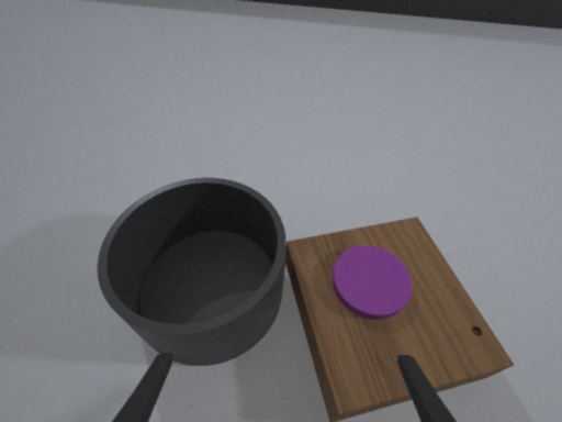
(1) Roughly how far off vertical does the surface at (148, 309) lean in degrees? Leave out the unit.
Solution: 90
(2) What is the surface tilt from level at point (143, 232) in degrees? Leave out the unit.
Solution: 89
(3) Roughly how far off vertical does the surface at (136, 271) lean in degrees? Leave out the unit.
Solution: 1
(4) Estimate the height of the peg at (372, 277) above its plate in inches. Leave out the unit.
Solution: 0.3
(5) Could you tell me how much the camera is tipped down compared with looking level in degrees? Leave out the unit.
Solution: 50
